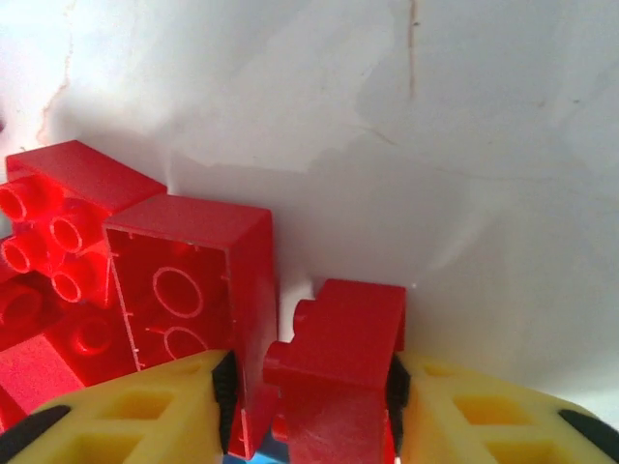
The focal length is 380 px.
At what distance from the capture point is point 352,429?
0.240 feet

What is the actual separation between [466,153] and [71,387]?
4.36 inches

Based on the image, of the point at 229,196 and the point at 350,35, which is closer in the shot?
the point at 350,35

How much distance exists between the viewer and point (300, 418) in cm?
7.6

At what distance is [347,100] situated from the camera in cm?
7.5

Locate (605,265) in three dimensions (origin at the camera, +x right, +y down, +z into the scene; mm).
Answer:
(56, 6, 71)

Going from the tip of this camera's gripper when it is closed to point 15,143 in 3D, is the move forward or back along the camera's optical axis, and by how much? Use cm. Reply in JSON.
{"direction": "forward", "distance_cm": 1.8}

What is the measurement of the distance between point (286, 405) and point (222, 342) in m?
0.022

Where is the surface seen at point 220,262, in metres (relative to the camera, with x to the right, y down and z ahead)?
(-0.019, 0.006, 0.081)

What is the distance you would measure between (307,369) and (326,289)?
2.4 centimetres

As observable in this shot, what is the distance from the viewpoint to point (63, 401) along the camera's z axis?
2.55 inches

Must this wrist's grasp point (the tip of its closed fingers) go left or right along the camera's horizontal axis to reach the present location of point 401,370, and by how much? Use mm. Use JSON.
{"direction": "right", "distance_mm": 18}

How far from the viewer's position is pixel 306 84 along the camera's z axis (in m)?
0.076

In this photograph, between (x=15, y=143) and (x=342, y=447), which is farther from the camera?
(x=15, y=143)

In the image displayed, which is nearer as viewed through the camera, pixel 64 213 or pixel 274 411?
pixel 64 213

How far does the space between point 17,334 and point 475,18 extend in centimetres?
13.9

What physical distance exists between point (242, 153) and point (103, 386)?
5.5cm

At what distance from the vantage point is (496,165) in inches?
2.78

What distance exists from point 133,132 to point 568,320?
109mm

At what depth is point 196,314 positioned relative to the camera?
0.273 feet

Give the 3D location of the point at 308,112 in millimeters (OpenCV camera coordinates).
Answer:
(0, -25, 79)

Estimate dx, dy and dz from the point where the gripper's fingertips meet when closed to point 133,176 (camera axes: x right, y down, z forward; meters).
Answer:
(-0.046, -0.048, 0.004)

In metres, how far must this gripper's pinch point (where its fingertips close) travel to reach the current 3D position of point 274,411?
0.024

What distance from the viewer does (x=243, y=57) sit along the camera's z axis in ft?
0.257

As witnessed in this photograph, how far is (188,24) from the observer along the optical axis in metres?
0.079
